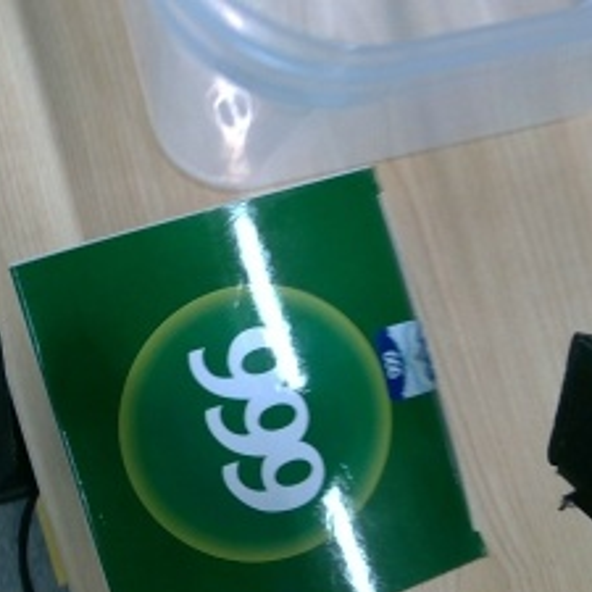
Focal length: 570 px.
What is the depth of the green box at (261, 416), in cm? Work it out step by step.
True size ≈ 7.4 cm
Edges: (75, 470), (429, 369)
Apparent size = √((429 − 75)² + (470 − 369)²) = 368 px
Depth = focal length × true size ÷ apparent size = 570 × 7.4 ÷ 368 = 11.5 cm
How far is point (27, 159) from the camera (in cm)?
18.2
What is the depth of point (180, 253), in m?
0.114
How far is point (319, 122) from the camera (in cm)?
19.8
